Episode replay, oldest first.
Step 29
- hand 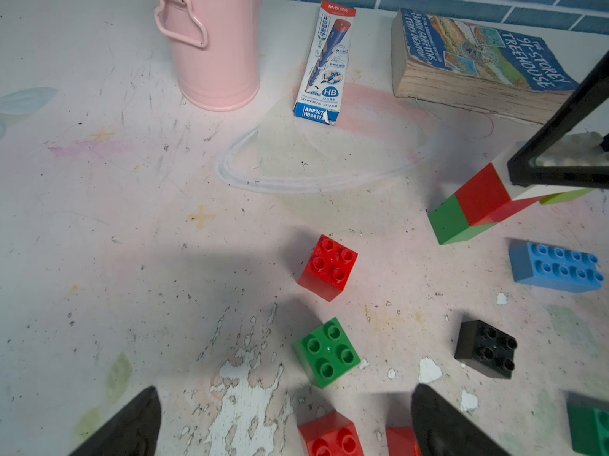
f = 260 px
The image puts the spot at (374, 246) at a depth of 25 centimetres.
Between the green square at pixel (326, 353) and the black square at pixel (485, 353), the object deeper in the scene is the black square.
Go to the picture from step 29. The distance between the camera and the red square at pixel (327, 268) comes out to 19 centimetres.
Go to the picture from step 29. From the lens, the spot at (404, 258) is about 25 centimetres away.
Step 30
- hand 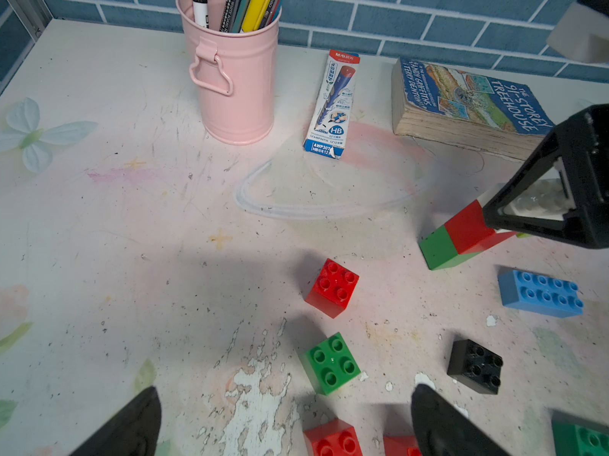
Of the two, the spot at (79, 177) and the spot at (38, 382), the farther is the spot at (79, 177).
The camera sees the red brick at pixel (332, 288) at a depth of 22 centimetres.
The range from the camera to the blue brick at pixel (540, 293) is 27 centimetres.
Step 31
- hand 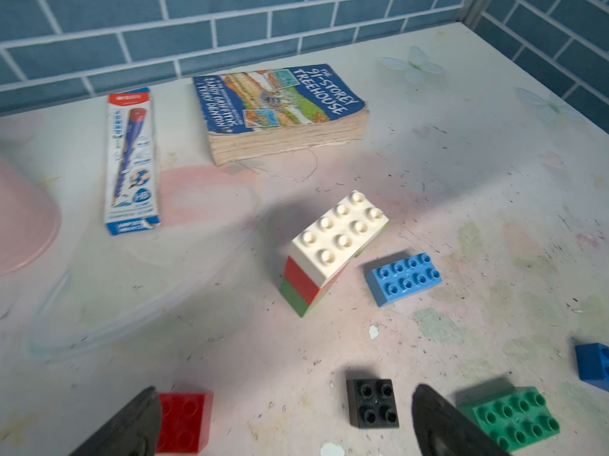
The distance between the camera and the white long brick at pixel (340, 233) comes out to 17 centimetres.
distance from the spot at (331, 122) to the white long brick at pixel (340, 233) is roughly 19 centimetres
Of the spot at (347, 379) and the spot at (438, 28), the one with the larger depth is the spot at (438, 28).
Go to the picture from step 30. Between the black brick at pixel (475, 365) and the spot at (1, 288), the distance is 43 centimetres.
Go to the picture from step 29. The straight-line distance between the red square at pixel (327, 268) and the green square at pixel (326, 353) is 5 centimetres.
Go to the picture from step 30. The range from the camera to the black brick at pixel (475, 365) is 22 centimetres.
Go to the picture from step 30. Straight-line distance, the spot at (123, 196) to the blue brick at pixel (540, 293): 44 centimetres.
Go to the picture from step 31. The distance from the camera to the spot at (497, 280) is 29 centimetres.
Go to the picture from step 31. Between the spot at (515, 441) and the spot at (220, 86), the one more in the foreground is the spot at (515, 441).
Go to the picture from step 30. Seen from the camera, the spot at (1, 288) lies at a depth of 21 centimetres.
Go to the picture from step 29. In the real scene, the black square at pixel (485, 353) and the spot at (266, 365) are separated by 17 centimetres, point to point.
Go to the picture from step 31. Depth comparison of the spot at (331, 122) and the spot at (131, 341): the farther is the spot at (331, 122).
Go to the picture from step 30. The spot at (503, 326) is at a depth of 27 centimetres.
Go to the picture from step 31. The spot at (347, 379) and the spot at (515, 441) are 13 centimetres apart.
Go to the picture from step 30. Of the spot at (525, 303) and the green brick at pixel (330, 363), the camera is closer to the green brick at pixel (330, 363).
